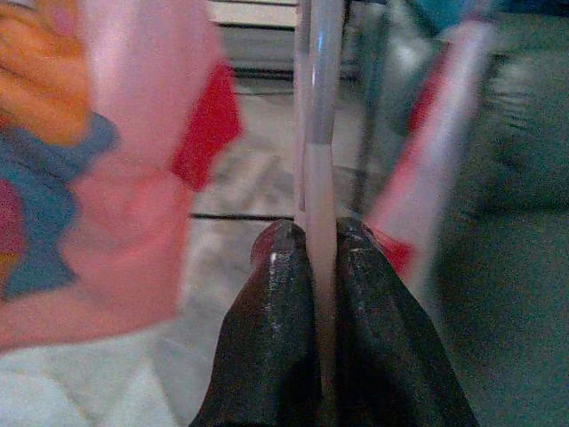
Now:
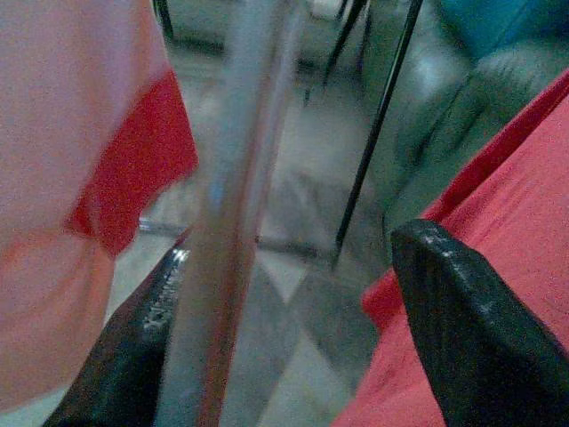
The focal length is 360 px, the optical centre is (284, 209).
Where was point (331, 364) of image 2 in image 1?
hidden
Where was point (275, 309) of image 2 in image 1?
hidden
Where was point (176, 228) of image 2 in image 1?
[218, 213]
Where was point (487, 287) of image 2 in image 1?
on the gripper
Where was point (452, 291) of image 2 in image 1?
on the gripper
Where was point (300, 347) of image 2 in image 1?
hidden
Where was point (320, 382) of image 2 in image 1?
hidden
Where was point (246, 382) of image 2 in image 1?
hidden
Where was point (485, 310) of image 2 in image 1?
on the gripper
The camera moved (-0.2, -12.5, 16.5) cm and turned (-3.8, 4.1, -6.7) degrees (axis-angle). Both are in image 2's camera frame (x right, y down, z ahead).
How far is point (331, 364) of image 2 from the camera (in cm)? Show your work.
In image 1: hidden, so can't triangulate
Depth by eye ≈ 72.5 cm
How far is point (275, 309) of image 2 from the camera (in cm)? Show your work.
In image 1: hidden, so can't triangulate
Depth by eye ≈ 77.0 cm
